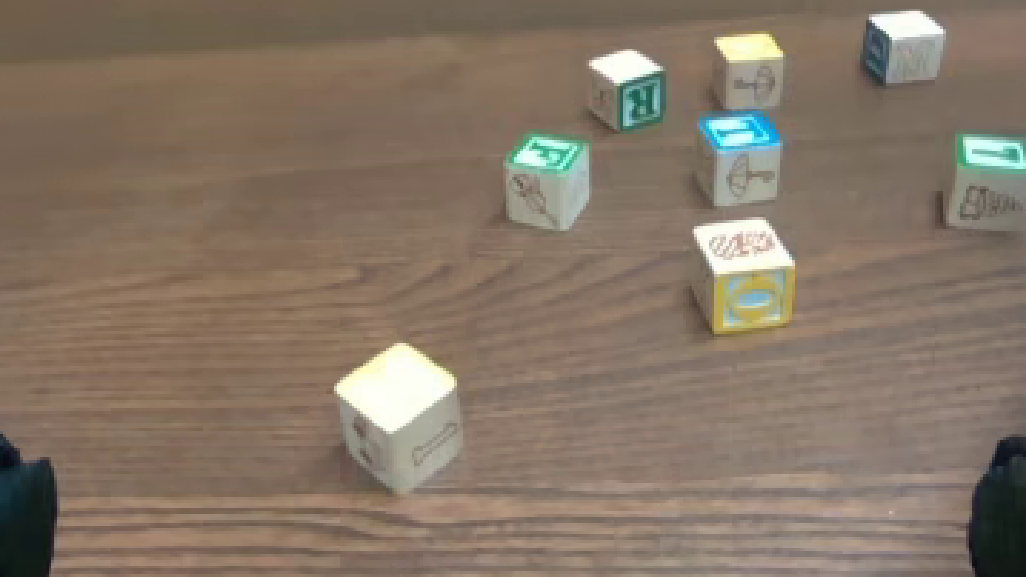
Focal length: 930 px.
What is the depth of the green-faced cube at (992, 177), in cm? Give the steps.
Physical size ≈ 3.9 cm
Edge pixels: (987, 230), (996, 139)
Size in the image = √((996 − 987)² + (230 − 139)²) = 91 px
Depth = focal length × physical size / size in the image = 930 × 3.9 / 91 = 39.9 cm
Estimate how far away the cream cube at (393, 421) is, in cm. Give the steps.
Physical size ≈ 4.3 cm
Edge pixels: (351, 454), (452, 378)
Size in the image = √((452 − 351)² + (454 − 378)²) = 126 px
Depth = focal length × physical size / size in the image = 930 × 4.3 / 126 = 31.7 cm
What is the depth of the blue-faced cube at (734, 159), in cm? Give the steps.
Physical size ≈ 3.8 cm
Edge pixels: (695, 159), (781, 159)
Size in the image = 781 − 695 = 86 px
Depth = focal length × physical size / size in the image = 930 × 3.8 / 86 = 41.1 cm
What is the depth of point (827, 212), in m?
0.417
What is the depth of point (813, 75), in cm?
53.3
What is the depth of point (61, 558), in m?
0.290
